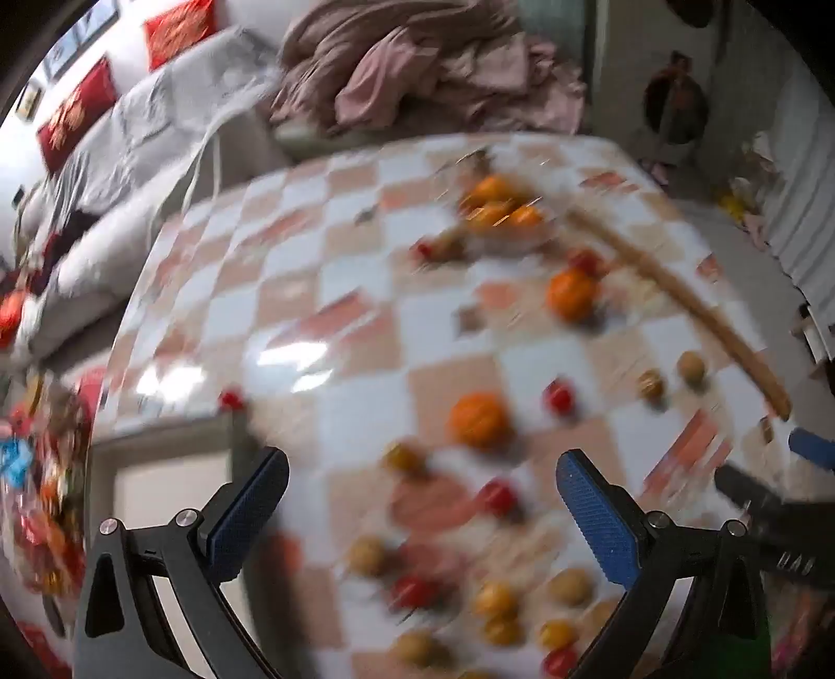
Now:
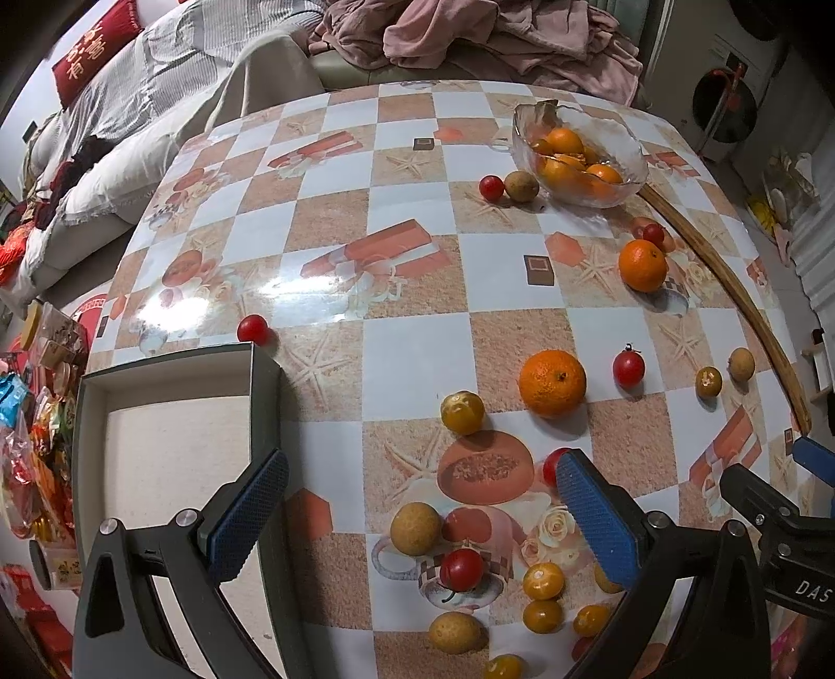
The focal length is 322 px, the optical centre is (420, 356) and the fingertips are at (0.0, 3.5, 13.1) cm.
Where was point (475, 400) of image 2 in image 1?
[409, 444]
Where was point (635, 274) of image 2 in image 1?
[561, 307]
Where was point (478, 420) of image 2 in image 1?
[414, 461]
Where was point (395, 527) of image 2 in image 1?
[354, 559]
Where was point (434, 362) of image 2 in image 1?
[379, 415]
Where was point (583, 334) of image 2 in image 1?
[514, 372]
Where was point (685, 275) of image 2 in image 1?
[625, 293]
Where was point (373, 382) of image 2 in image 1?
[330, 437]
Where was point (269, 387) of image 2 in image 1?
[246, 447]
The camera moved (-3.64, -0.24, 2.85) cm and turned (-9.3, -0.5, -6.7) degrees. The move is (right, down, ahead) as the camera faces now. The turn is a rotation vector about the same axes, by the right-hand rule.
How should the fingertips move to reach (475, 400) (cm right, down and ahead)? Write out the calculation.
In image 1: (409, 444)
Lens distortion: small
With the camera's turn undone = (409, 444) rotated by (9.3, 0.5, 6.7) degrees = (405, 388)
Parallax in x = 405 − 475 = -70 px
Pixels from centre = 405 − 420 = -15 px
Depth = (focal length × move right − pixels from centre × move ahead) / parallax = (322 × (-3.64) − (-15) × 2.85) / (-70) = (-1172.08 − (-42.75)) / (-70) = -1129.33 / (-70) = 16.1 cm
Right of the camera = (x − centre x) × depth / focal length = (475 − 420) × 16.1 / 322 = 2.8 cm
Down from the camera = (y − centre y) × depth / focal length = (400 − 356) × 16.1 / 322 = 2.2 cm
From the fingertips = (right, down, depth) − fingertips = (2.8, 2.2, 16.1) − (0.0, 3.5, 13.1) = (2.8, -1.3, 3.0) cm
Between the fingers? no
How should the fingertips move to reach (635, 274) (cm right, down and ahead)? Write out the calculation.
In image 1: (561, 307)
Lens distortion: too large to triangulate
Depth ≈ 18.2 cm
Right of the camera ≈ 14.9 cm
Down from the camera ≈ -5.7 cm
From the fingertips = (right, down, depth) − fingertips = (14.9, -5.7, 18.2) − (0.0, 3.5, 13.1) = (14.9, -9.2, 5.1) cm
Between the fingers? no
